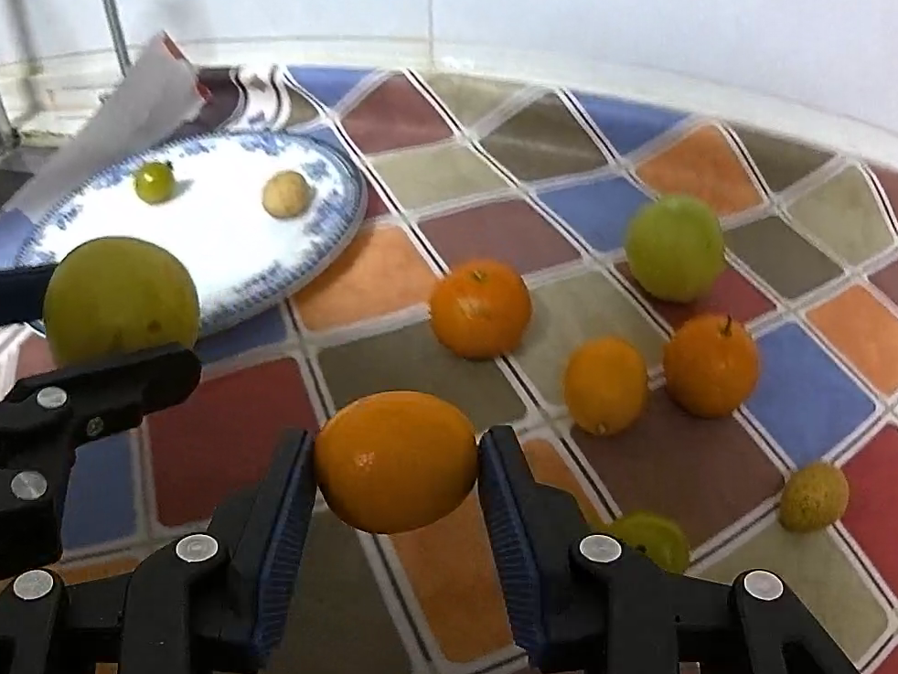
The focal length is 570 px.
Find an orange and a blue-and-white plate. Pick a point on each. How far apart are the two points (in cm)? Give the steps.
Orange: at (396, 459), depth ≈ 10.9 cm
Blue-and-white plate: at (243, 257), depth ≈ 29.3 cm
Offset across the image ≈ 9.6 cm
Depth offset = 29.3 - 10.9 = 18.4 cm
Straight-line distance = √(offset across the image² + depth offset²) = √(9.6² + 18.4²) = 20.8 cm
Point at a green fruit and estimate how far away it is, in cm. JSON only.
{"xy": [675, 240], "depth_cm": 23.0}
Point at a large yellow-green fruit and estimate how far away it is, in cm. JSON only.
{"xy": [116, 294], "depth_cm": 14.0}
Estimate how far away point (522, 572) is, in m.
0.08
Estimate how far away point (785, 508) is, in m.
0.16
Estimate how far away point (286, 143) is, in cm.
37.7
